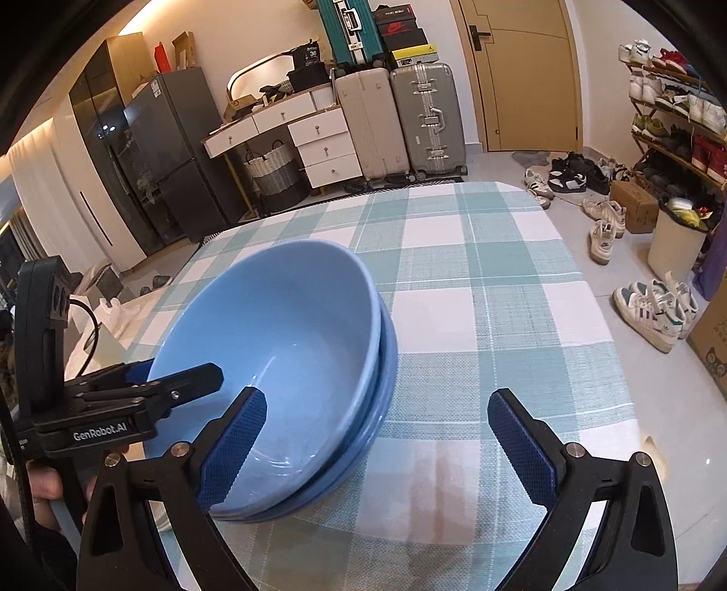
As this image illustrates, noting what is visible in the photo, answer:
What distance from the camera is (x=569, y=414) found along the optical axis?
173 mm

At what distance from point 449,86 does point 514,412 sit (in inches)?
75.81

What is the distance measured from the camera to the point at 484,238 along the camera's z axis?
13.80 inches

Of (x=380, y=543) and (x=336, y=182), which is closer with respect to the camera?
(x=380, y=543)

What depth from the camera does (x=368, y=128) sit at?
5.138 feet

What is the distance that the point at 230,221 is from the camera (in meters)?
2.121

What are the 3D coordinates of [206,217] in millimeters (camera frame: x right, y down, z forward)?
(-1514, -858, 2055)

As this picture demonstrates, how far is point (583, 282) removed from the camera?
257mm

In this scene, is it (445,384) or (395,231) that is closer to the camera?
(445,384)

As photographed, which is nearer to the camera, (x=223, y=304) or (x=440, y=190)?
(x=223, y=304)

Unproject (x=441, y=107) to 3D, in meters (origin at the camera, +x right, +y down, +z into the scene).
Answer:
(0.425, -1.320, 1.391)

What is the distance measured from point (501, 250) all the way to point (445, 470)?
0.880ft

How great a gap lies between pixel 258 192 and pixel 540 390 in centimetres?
254.9

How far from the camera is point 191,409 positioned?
0.181 metres

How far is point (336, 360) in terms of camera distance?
0.225 meters

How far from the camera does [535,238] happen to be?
0.327 meters

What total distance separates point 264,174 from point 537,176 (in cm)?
195.2
